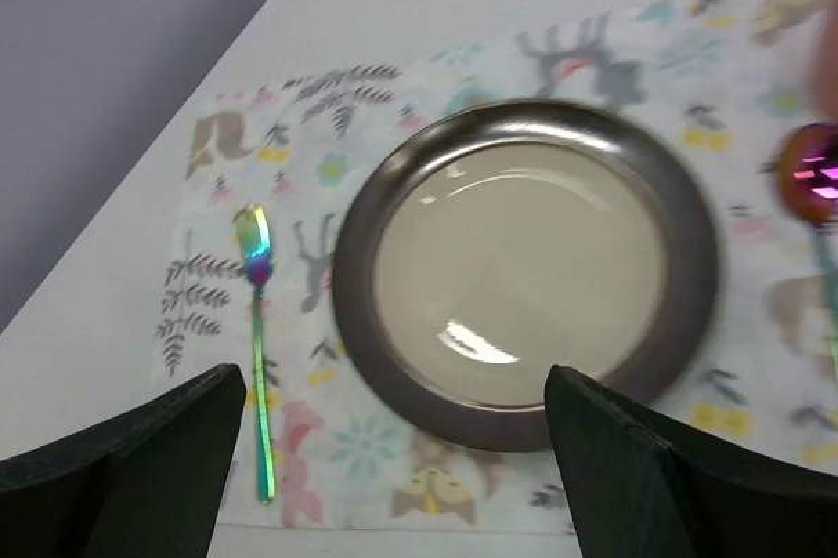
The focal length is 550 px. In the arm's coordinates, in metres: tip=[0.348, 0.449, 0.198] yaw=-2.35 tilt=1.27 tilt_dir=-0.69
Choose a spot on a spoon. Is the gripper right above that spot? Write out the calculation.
Spoon: at (817, 178)
Where the gripper would land: (477, 450)
Error right in the picture ≈ 0.195 m
Error up in the picture ≈ 0.140 m
Picture right, in the arm's axes = (cos(yaw), sin(yaw)) = (cos(-2.35), sin(-2.35)) = (-0.703, -0.711)
Picture up, in the arm's axes = (-sin(yaw), cos(yaw)) = (0.711, -0.703)
Move = error right × picture right + error up × picture up = 0.195 × (-0.703, -0.711) + 0.140 × (0.711, -0.703) = (-0.038, -0.237) m
Target = tip + move = (0.348, 0.449) + (-0.038, -0.237) = (0.310, 0.212) m
Distance to move = √((-0.038)² + (-0.237)²) = 0.240 m
Lined up (within 0.02 m)? 0.240 ≥ 0.02, so no
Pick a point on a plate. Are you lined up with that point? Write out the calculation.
Plate: at (520, 268)
Where the gripper would land: (477, 450)
Error right in the picture ≈ 0.030 m
Error up in the picture ≈ 0.113 m
Picture right, in the arm's axes = (cos(yaw), sin(yaw)) = (cos(-2.35), sin(-2.35)) = (-0.703, -0.711)
Picture up, in the arm's axes = (-sin(yaw), cos(yaw)) = (0.711, -0.703)
Move = error right × picture right + error up × picture up = 0.030 × (-0.703, -0.711) + 0.113 × (0.711, -0.703) = (0.059, -0.101) m
Target = tip + move = (0.348, 0.449) + (0.059, -0.101) = (0.407, 0.348) m
Distance to move = √(0.059² + (-0.101)²) = 0.117 m
Lined up (within 0.02 m)? 0.117 ≥ 0.02, so no
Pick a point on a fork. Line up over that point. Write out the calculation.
Fork: at (257, 358)
Where the gripper would land: (477, 450)
Error right in the picture ≈ -0.153 m
Error up in the picture ≈ 0.071 m
Picture right, in the arm's axes = (cos(yaw), sin(yaw)) = (cos(-2.35), sin(-2.35)) = (-0.703, -0.711)
Picture up, in the arm's axes = (-sin(yaw), cos(yaw)) = (0.711, -0.703)
Move = error right × picture right + error up × picture up = -0.153 × (-0.703, -0.711) + 0.071 × (0.711, -0.703) = (0.158, 0.059) m
Target = tip + move = (0.348, 0.449) + (0.158, 0.059) = (0.506, 0.508) m
Distance to move = √(0.158² + 0.059²) = 0.169 m
Already lined up (within 0.02 m)? 0.169 ≥ 0.02, so no
